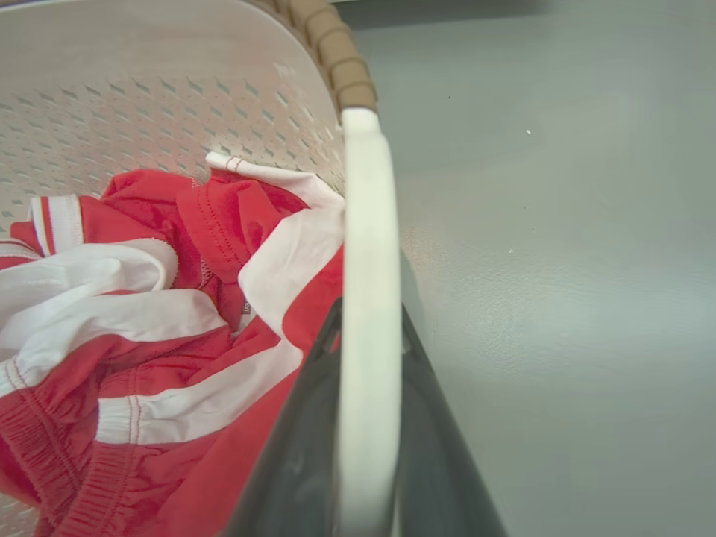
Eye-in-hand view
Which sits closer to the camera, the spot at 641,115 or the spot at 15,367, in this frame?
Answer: spot at 15,367
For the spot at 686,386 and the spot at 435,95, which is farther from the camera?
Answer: spot at 435,95
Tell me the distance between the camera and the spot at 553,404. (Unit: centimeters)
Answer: 17.5
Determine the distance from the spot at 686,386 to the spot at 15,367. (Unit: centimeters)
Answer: 30.5
